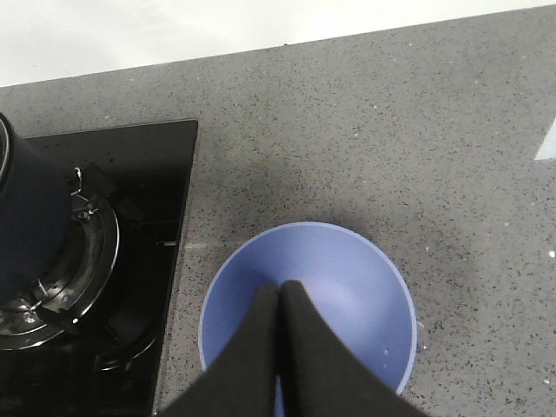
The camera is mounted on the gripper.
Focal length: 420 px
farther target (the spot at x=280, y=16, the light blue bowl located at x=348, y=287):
the spot at x=280, y=16
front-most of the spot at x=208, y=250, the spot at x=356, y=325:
the spot at x=356, y=325
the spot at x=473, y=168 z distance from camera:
402 mm
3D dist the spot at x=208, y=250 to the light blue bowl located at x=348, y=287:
148 mm
